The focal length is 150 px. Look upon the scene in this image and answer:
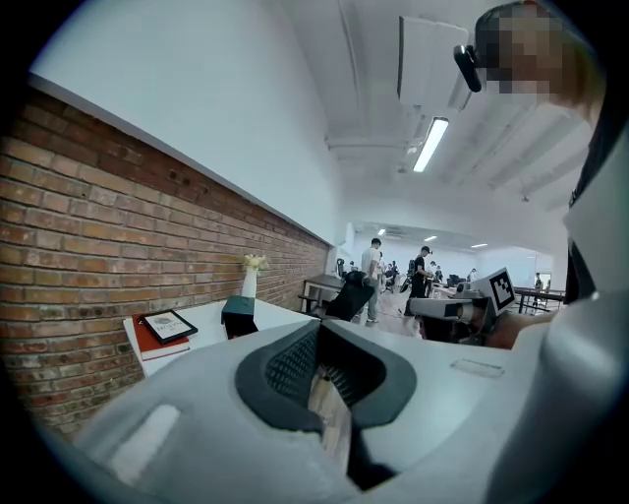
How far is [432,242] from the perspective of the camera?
15.083 ft

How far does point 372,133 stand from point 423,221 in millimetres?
2211

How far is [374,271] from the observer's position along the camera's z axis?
9.057 ft

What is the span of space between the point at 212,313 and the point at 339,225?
10.477 feet

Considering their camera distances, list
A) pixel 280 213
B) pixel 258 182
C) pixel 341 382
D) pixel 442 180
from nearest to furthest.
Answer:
pixel 341 382, pixel 258 182, pixel 280 213, pixel 442 180

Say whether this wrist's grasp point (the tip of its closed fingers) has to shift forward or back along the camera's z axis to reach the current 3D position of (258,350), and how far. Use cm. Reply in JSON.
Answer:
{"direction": "back", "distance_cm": 4.5}

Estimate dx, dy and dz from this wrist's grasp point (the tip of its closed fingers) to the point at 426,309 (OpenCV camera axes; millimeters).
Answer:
(156, 38, 73)

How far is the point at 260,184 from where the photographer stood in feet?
2.86

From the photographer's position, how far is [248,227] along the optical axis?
101.7cm

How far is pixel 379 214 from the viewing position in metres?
3.27

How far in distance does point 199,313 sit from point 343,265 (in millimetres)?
3340

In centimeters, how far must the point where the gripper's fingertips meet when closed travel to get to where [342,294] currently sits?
175.8

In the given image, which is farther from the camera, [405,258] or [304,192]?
[405,258]

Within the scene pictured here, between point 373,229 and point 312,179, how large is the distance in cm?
388.8

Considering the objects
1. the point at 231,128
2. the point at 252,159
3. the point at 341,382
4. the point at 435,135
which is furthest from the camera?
the point at 435,135

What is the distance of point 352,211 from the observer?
347.1 cm

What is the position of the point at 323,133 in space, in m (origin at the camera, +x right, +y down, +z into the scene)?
(0.113, -1.620, 1.778)

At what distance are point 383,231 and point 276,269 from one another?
14.550 ft

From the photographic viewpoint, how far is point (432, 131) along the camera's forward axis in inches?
49.96

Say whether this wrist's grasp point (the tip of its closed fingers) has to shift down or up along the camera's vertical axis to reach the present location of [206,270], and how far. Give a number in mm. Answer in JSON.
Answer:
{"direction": "down", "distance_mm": 69}

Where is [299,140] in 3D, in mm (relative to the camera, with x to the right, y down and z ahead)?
(-155, -1018, 1210)

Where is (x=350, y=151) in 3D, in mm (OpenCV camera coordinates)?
(639, -1804, 2422)

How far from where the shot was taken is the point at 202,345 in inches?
15.99

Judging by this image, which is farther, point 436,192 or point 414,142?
point 436,192

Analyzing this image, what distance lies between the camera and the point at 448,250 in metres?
4.41

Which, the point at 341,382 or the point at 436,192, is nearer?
the point at 341,382

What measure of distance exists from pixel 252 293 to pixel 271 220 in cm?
66.0
